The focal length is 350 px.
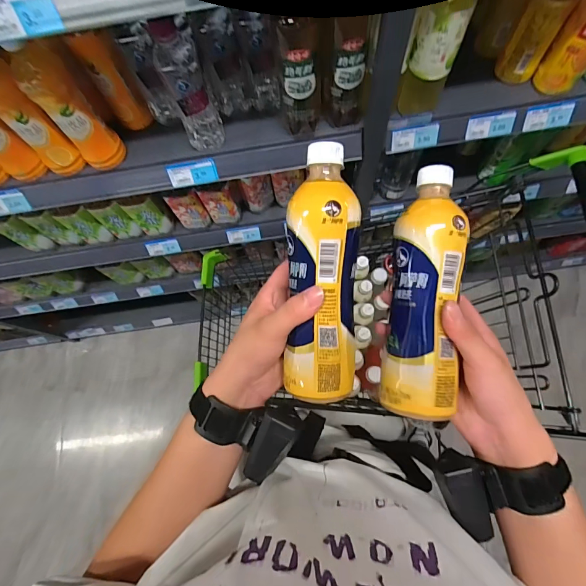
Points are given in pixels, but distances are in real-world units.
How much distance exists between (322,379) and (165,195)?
1.870ft

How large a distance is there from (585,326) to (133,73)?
1825mm

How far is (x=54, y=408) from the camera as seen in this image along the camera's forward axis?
5.129 ft

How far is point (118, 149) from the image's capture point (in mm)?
599

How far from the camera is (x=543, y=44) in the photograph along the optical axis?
537 millimetres

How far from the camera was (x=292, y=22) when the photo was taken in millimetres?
428

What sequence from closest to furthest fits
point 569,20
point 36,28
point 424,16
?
point 36,28 → point 424,16 → point 569,20

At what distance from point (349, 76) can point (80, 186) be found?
1.702 ft

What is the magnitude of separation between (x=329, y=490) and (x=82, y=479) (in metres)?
1.63

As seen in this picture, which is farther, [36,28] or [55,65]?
[55,65]

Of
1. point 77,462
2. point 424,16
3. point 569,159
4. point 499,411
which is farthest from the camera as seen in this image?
point 77,462

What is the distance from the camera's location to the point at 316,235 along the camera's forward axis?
279 millimetres

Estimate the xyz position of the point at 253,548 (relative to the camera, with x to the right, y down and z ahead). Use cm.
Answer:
(-2.5, 16.2, 22.3)

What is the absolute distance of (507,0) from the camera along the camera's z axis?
54.6cm

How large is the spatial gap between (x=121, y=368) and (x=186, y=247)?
970 mm

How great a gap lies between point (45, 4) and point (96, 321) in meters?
1.43

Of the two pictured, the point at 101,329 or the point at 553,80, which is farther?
the point at 101,329

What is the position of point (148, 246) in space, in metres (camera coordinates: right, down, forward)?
(-0.351, -0.112, 0.857)

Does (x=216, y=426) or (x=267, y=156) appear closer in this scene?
(x=216, y=426)

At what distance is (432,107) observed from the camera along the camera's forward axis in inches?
22.98

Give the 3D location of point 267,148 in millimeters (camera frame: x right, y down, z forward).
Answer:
(-44, -251, 610)

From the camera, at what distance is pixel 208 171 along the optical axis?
616 millimetres

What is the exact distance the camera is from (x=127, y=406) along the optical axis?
5.172 feet
